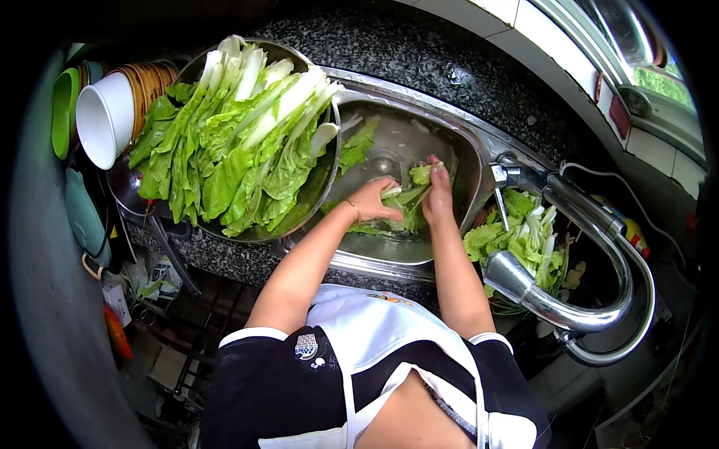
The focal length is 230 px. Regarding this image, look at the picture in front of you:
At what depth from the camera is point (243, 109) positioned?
208mm

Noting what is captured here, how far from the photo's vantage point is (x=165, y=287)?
83.1cm

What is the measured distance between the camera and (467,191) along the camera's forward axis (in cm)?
46.7

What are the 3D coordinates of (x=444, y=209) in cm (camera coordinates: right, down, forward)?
(15.5, -4.7, 42.8)

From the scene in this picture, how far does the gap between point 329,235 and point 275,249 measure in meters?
0.135

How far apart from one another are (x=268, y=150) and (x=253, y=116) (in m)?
0.047

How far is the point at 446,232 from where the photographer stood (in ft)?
1.384

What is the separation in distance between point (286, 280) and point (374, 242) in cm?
27.1

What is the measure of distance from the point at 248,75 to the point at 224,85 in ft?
0.100

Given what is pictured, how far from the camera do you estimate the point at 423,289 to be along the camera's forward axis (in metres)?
0.524

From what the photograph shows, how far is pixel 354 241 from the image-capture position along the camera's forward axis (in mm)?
545

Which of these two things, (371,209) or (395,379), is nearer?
(395,379)

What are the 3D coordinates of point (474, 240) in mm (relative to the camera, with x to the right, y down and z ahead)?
(225, 15, 430)

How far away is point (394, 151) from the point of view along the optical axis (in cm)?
47.0

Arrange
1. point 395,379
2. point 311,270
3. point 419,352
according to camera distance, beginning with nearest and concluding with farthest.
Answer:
point 395,379 → point 419,352 → point 311,270

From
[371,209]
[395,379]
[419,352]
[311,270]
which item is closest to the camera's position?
[395,379]

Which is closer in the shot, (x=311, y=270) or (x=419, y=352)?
(x=419, y=352)

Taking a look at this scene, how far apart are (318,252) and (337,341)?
0.189 m

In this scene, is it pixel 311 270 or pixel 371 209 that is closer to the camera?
pixel 311 270

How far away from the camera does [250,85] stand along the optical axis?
0.678ft

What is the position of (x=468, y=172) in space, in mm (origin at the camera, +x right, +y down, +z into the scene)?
(222, -130, 446)

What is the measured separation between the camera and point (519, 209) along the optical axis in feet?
1.224

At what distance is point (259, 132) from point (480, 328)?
0.410 meters
